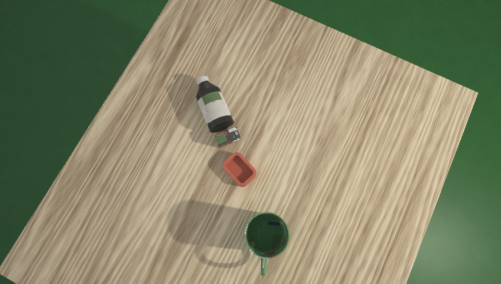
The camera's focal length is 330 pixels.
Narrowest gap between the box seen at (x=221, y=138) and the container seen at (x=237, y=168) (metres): 0.030
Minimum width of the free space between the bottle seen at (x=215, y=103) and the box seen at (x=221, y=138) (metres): 0.015
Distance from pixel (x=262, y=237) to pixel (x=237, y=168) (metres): 0.173
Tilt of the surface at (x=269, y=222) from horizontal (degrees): 0
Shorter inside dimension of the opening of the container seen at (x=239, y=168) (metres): 0.040
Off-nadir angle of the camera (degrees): 13
